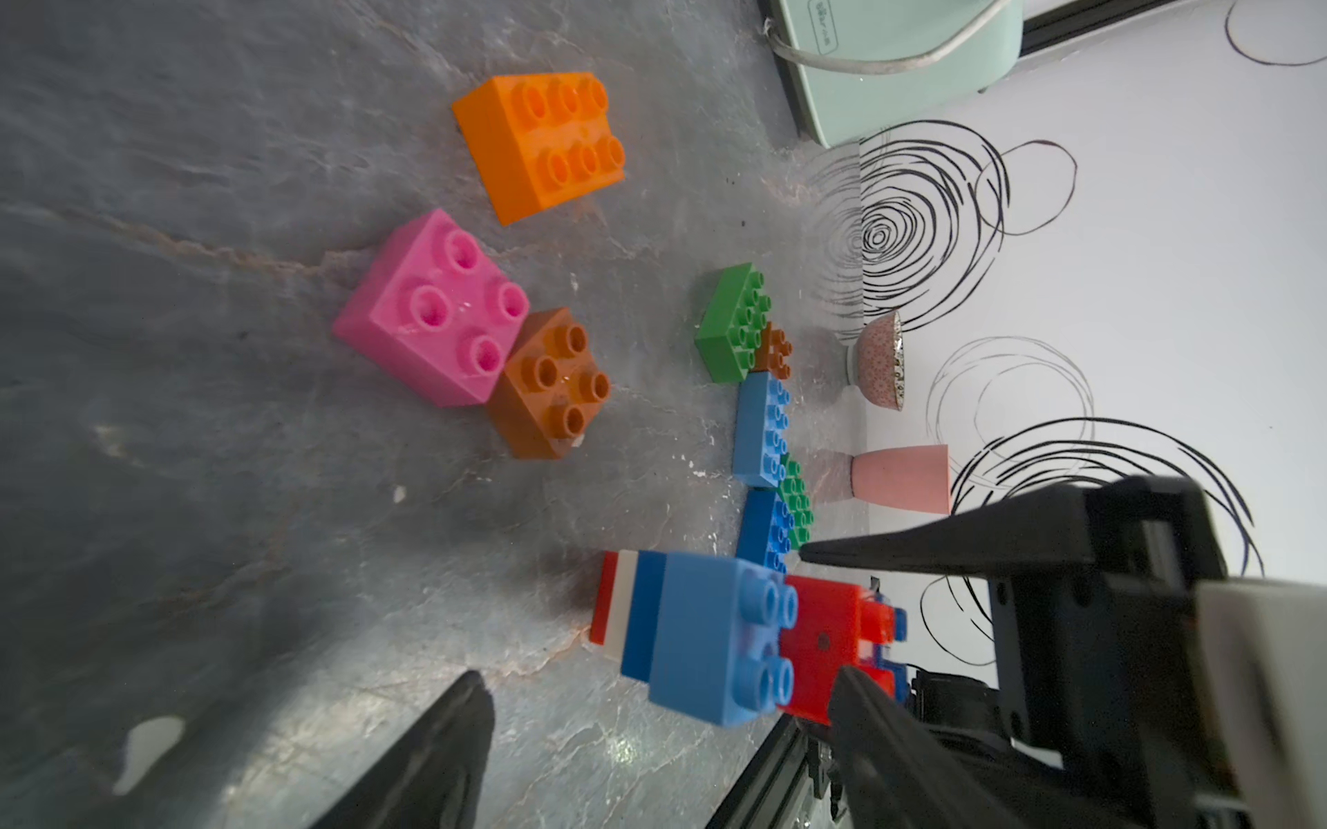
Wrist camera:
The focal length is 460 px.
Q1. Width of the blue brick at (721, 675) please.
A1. about 29mm

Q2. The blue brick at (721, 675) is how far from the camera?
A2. about 101mm

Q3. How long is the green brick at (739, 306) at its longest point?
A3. about 69mm

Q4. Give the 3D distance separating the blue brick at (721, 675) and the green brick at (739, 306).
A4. about 193mm

